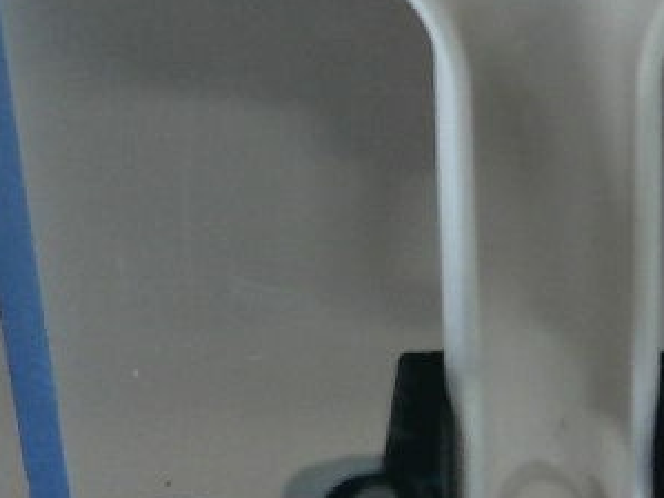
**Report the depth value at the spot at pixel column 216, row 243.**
233 millimeters

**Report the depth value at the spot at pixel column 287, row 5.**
206 millimeters

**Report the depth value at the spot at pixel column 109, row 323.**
245 millimeters

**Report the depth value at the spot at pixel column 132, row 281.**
239 millimeters

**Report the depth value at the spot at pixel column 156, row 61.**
214 millimeters

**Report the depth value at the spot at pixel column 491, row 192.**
156 millimeters

